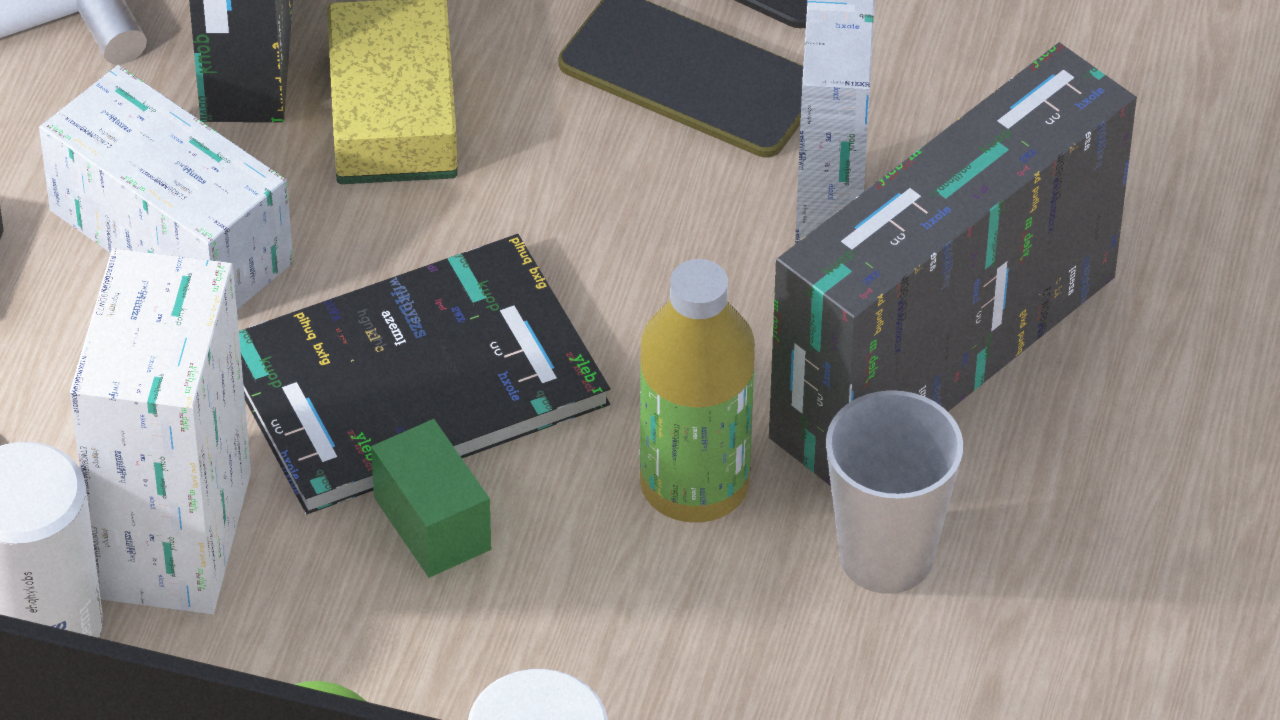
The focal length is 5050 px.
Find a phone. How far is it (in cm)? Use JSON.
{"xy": [688, 73], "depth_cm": 293.0}
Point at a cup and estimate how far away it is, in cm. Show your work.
Location: (891, 486)
Edge pixels: (887, 391), (912, 587)
Apparent size = sqrt((912 - 887)^2 + (587 - 391)^2) = 198 px
Real size ≈ 11.0 cm
Distance from the camera = focal length * real size / apparent size = 5050 * 11.0 / 198 = 280.6 cm
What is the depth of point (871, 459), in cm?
269.7
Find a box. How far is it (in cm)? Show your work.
Location: (164, 183)
Edge pixels: (52, 116), (281, 272)
Apparent size = sqrt((281 - 52)^2 + (272 - 116)^2) = 277 px
Real size ≈ 15.5 cm
Distance from the camera = focal length * real size / apparent size = 5050 * 15.5 / 277 = 282.6 cm
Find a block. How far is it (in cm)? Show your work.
Location: (431, 498)
Edge pixels: (390, 438), (472, 557)
Apparent size = sqrt((472 - 390)^2 + (557 - 438)^2) = 145 px
Real size ≈ 7.8 cm
Distance from the camera = focal length * real size / apparent size = 5050 * 7.8 / 145 = 271.7 cm
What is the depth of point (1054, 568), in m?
2.715
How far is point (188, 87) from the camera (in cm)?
293.2
